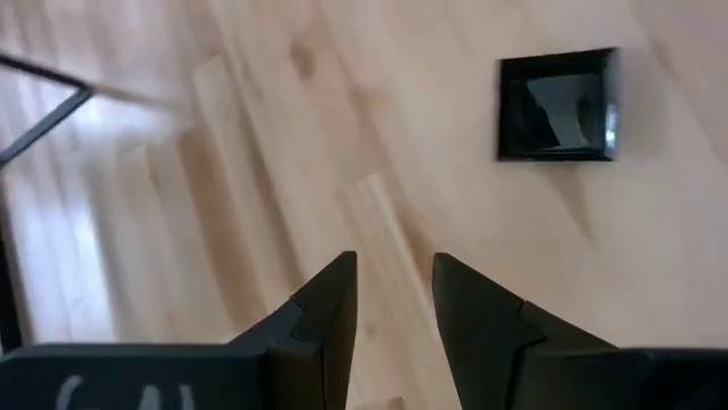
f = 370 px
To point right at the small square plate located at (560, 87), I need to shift 10.4 cm to the right and 4.9 cm up.
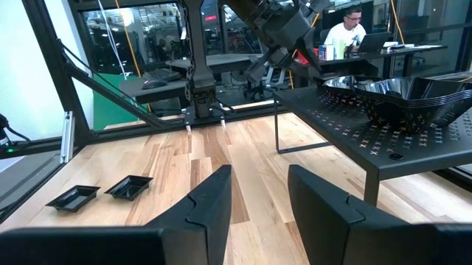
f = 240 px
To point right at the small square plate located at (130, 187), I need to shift 22.4 cm to the left and 19.5 cm down.
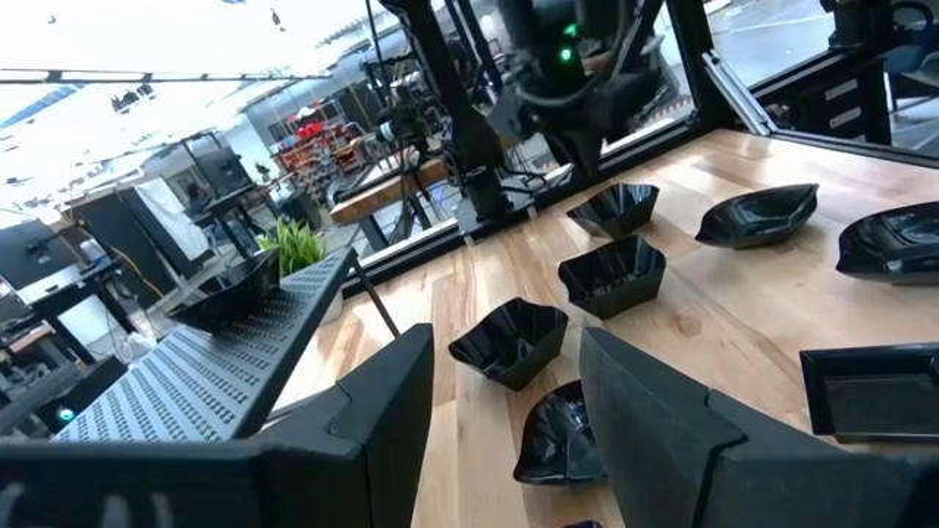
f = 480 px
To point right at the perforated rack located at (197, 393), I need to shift 20.1 cm to the left and 13.8 cm down.
